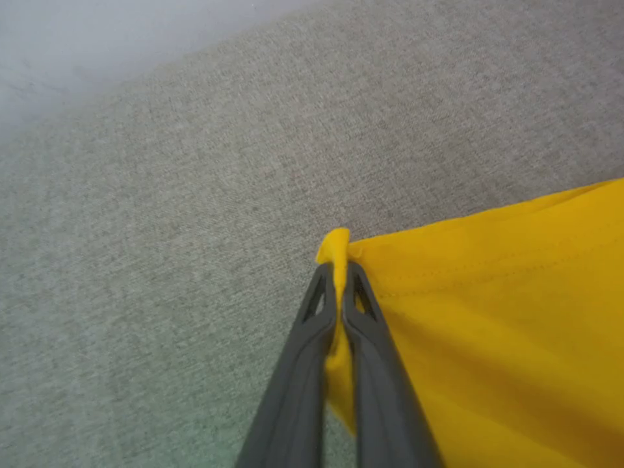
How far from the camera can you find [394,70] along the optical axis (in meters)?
0.147

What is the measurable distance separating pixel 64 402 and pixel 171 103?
0.134 m

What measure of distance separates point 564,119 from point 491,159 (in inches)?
1.49

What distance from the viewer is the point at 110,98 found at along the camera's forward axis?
0.583ft

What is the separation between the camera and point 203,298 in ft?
0.418

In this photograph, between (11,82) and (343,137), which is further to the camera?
(11,82)

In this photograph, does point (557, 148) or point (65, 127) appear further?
point (65, 127)

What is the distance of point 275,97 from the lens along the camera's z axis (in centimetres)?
15.6

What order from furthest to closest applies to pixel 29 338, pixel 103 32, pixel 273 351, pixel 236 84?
pixel 103 32
pixel 236 84
pixel 29 338
pixel 273 351

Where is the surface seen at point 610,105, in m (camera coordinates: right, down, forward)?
(0.126, -0.055, 0.119)

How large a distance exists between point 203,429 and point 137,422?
2.4 centimetres

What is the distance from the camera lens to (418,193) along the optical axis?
124 mm

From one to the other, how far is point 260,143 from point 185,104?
0.049m

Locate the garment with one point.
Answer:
(554, 325)

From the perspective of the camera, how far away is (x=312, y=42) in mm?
164

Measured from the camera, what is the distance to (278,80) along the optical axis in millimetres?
159

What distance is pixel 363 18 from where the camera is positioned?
164 millimetres

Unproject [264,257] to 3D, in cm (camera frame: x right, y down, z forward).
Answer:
(-1.8, 0.9, 12.8)
